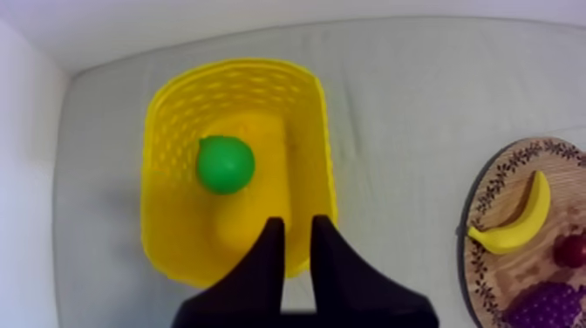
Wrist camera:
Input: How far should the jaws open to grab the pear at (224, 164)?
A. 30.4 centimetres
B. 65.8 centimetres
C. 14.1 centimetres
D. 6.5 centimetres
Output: D
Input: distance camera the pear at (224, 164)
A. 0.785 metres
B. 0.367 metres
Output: B
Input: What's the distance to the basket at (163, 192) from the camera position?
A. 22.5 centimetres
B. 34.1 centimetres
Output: B
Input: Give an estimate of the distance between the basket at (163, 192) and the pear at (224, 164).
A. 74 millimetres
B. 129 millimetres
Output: A
